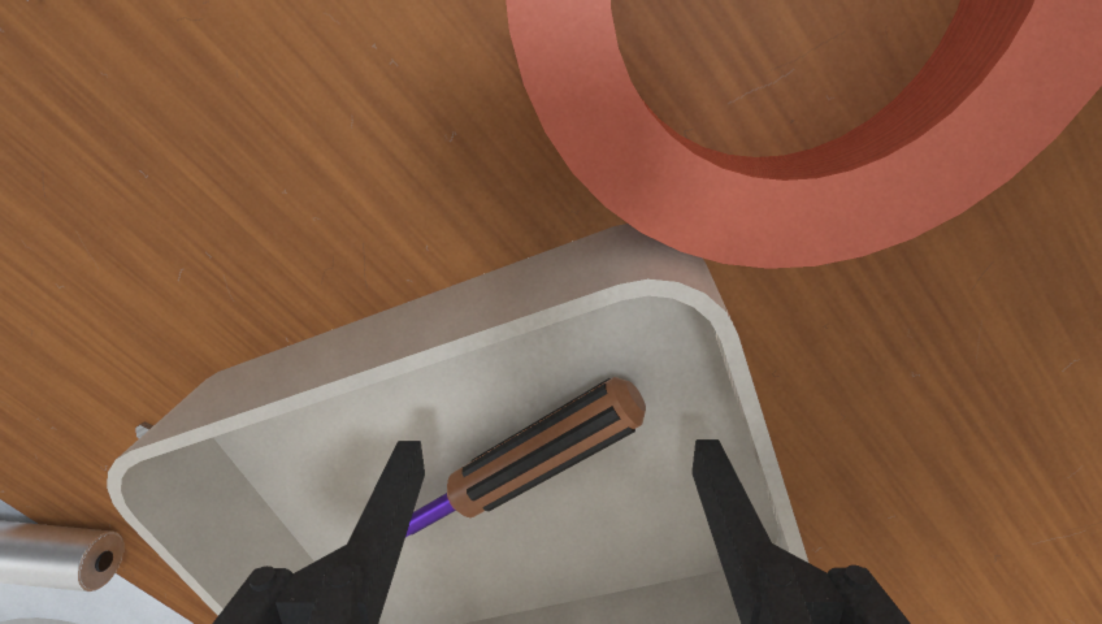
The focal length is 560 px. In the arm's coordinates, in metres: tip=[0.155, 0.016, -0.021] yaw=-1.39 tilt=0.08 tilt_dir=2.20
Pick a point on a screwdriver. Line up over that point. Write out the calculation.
Screwdriver: at (538, 451)
Where the gripper would land: (560, 434)
Error right in the image ≈ -0.006 m
Error up in the image ≈ -0.005 m
Image right, in the arm's axes = (cos(yaw), sin(yaw)) = (cos(-1.39), sin(-1.39)) = (0.180, -0.984)
Image up, in the arm's axes = (-sin(yaw), cos(yaw)) = (0.984, 0.180)
Move = error right × image right + error up × image up = -0.006 × (0.180, -0.984) + (-0.005) × (0.984, 0.180) = (-0.006, 0.005) m
Target = tip + move = (0.155, 0.016) + (-0.006, 0.005) = (0.149, 0.021) m
Length of the move = √((-0.006)² + 0.005²) = 0.008 m
Lined up before the move (within 0.02 m)? 0.008 < 0.02, so yes
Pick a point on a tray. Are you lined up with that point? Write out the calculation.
Tray: at (524, 550)
Where the gripper would land: (560, 434)
Error right in the image ≈ -0.014 m
Error up in the image ≈ -0.065 m
Image right, in the arm's axes = (cos(yaw), sin(yaw)) = (cos(-1.39), sin(-1.39)) = (0.180, -0.984)
Image up, in the arm's axes = (-sin(yaw), cos(yaw)) = (0.984, 0.180)
Move = error right × image right + error up × image up = -0.014 × (0.180, -0.984) + (-0.065) × (0.984, 0.180) = (-0.066, 0.002) m
Target = tip + move = (0.155, 0.016) + (-0.066, 0.002) = (0.089, 0.018) m
Length of the move = √((-0.066)² + 0.002²) = 0.066 m
Lined up (within 0.02 m)? 0.066 ≥ 0.02, so no
